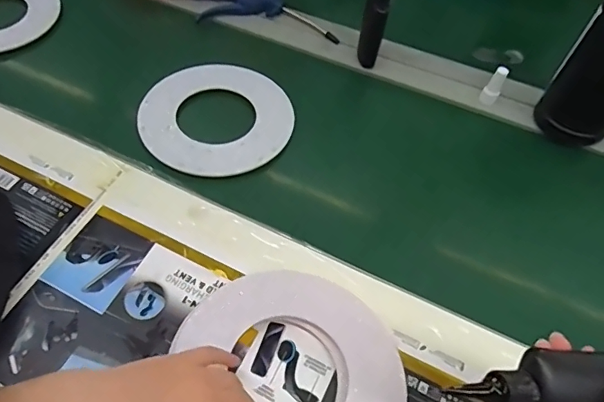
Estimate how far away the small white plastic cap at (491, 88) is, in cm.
63.6
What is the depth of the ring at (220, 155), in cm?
61.3
